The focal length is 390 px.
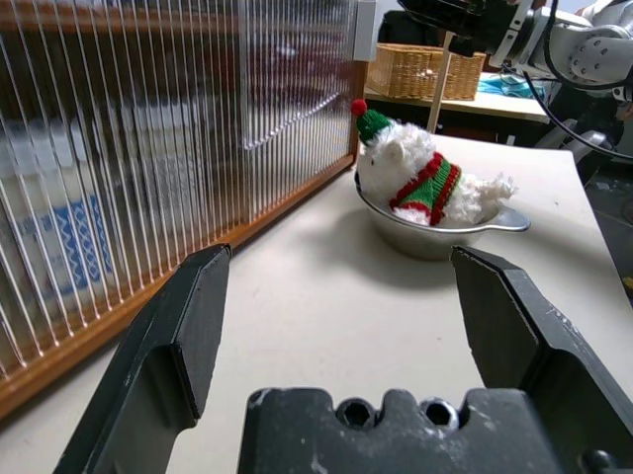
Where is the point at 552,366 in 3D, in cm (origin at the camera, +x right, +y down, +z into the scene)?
(4.2, 2.3, 6.9)

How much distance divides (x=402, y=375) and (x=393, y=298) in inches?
2.67

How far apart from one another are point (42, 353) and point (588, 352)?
0.716ft

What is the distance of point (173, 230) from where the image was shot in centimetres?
23.9

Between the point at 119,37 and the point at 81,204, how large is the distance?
80 mm

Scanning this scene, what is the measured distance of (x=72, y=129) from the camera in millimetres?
170

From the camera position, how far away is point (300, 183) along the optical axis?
1.231ft

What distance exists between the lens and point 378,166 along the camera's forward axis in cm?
31.8

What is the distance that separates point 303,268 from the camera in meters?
0.290

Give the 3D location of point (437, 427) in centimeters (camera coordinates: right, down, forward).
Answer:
(1.8, 2.8, 5.8)

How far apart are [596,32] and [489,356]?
0.356 m

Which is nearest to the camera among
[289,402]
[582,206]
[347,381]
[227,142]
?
[289,402]

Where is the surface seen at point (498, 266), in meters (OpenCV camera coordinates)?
(0.041, 0.006, 0.087)

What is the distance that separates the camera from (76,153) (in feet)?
0.571

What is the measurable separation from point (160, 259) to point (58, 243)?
0.210 ft

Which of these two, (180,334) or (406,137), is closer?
(180,334)

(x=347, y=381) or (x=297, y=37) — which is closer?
(x=347, y=381)

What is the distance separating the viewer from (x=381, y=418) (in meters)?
0.060

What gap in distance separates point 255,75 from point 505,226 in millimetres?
214

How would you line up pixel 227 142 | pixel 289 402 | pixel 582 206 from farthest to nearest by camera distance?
pixel 582 206
pixel 227 142
pixel 289 402

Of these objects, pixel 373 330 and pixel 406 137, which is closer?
pixel 373 330

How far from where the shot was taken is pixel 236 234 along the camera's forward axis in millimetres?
299

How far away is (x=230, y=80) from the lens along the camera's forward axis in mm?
253
